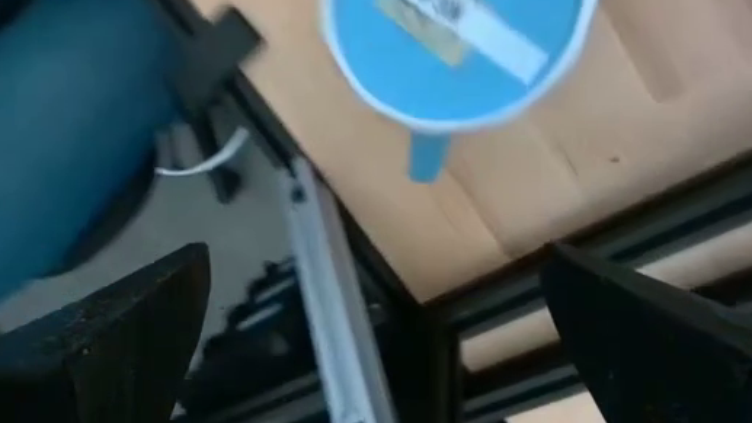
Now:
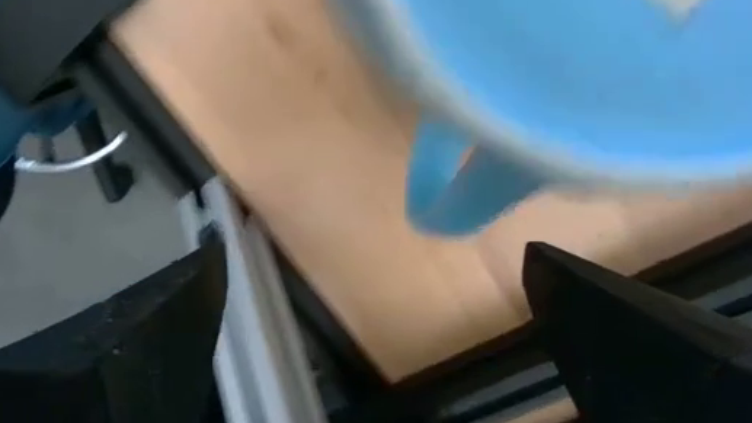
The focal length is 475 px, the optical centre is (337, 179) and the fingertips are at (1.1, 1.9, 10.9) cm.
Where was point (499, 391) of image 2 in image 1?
[492, 302]
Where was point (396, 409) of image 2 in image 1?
[422, 319]
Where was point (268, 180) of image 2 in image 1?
[332, 156]
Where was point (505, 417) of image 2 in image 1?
[498, 322]
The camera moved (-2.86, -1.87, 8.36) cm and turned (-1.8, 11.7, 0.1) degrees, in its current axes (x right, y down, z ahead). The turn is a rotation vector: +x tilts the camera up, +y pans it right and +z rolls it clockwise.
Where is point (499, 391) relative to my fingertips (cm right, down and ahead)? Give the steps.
Same point in image 1: (492, 302)
Lens distortion: small
Without the rotation = (492, 302) rotated by (1.8, -11.7, -0.1) degrees = (389, 281)
Disparity in x = 389 − 499 = -110 px
Pixels from centre = 389 − 337 = 52 px
Depth = (focal length × move right − pixels from centre × move ahead) / disparity = (475 × (-2.86) − 52 × 8.36) / (-110) = (-1358.5 − 434.72) / (-110) = -1793.22 / (-110) = 16.3 cm
Right of the camera = (x − centre x) × depth / focal length = (499 − 337) × 16.3 / 475 = 5.6 cm
Down from the camera = (y − centre y) × depth / focal length = (391 − 179) × 16.3 / 475 = 7.3 cm
Offset = (right, down, depth) − fingertips = (5.6, 7.3, 16.3) − (1.1, 1.9, 10.9) = (4.5, 5.4, 5.4) cm
Between the fingers? no
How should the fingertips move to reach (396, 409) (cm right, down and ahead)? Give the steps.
Same point in image 1: (422, 319)
Lens distortion: small
Without the rotation = (422, 319) rotated by (1.8, -11.7, -0.1) degrees = (324, 301)
Disparity in y = 301 − 409 = -108 px
Pixels from centre = 301 − 179 = 122 px
Depth = (focal length × move down − pixels from centre × move ahead) / disparity = (475 × (-1.87) − 122 × 8.36) / (-108) = (-888.25 − 1019.92) / (-108) = -1908.17 / (-108) = 17.7 cm
Right of the camera = (x − centre x) × depth / focal length = (396 − 337) × 17.7 / 475 = 2.2 cm
Down from the camera = (y − centre y) × depth / focal length = (409 − 179) × 17.7 / 475 = 8.6 cm
Offset = (right, down, depth) − fingertips = (2.2, 8.6, 17.7) − (1.1, 1.9, 10.9) = (1.1, 6.7, 6.8) cm
Between the fingers? no
